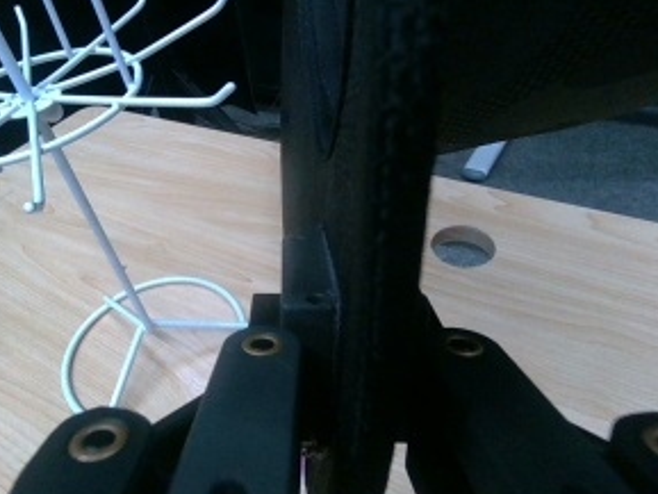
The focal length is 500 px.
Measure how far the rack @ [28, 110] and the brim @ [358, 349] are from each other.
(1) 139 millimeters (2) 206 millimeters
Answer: 2
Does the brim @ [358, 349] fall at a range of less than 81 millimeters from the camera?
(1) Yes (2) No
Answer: 1
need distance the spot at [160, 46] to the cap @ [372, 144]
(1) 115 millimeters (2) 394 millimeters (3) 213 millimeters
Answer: 3
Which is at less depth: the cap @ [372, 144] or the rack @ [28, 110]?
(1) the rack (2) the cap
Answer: 2
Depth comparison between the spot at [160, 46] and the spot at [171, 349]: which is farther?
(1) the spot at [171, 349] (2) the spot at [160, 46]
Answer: 1
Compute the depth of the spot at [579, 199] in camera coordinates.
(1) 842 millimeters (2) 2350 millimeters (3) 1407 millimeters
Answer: 3
